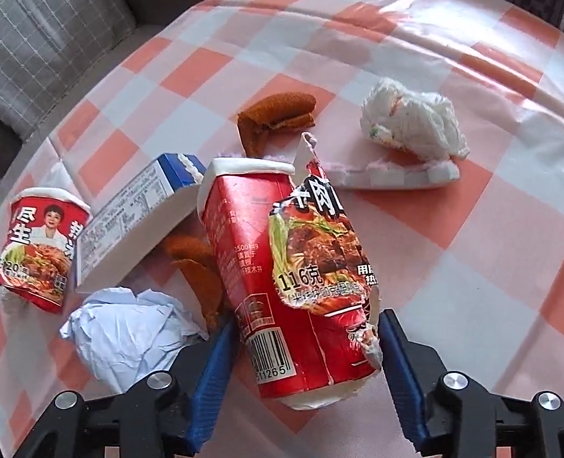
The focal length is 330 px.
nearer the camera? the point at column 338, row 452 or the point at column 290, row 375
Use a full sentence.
Of the point at column 338, row 452 and the point at column 290, row 375, the one in front from the camera's view is the point at column 290, row 375.
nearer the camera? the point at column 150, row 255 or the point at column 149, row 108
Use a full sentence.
Of the point at column 150, row 255 and the point at column 149, row 108, the one in front from the camera's view is the point at column 150, row 255.
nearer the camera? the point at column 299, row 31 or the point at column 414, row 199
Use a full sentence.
Of the point at column 299, row 31 and the point at column 414, row 199, the one in front from the camera's view is the point at column 414, row 199.
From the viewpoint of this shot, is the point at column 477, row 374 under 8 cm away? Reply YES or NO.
NO.
